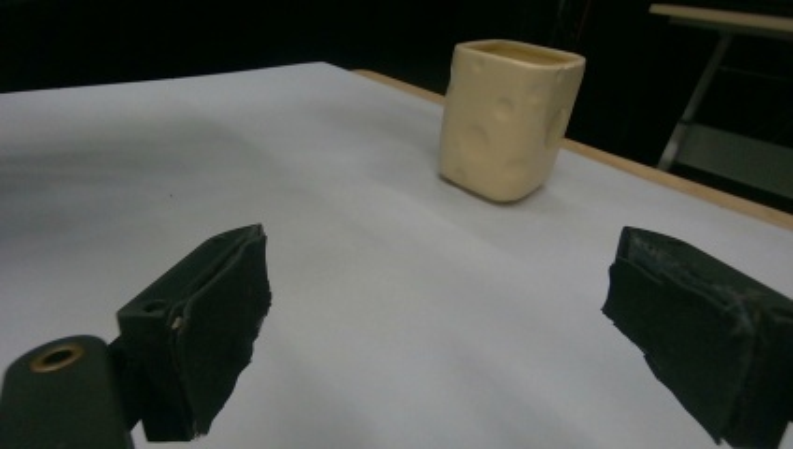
Give your best guess for how wide the cup is. [cm] Answer: 9.9
The cup is how far from the camera (cm)? Answer: 29.1
